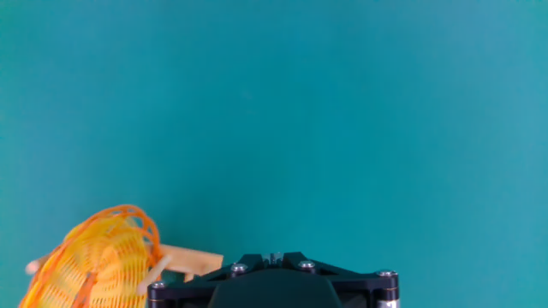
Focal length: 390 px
what is distance of point (465,61) to the camera
In inches, please. Number only.
17.0

Please verify whether the lens is less than 10 inches from point (446,90). Return a boolean.
false

What's the z-distance of point (414,68) from the camera (inches)? Number only.
16.8

I'd like the distance from the camera to point (485,194). In inches, please. Number only.
17.1

Tell me how far into the scene point (425,109) sits, measured from the camera. In inches, please. Number only.
16.9

Range to point (375,95) (inches)? Number only.
16.8

What's the depth to point (451,283) (inches)? Number only.
17.1

What's the as-the-crow-flies distance from point (425,109) to point (446,90) (inches)? Number only.
1.2

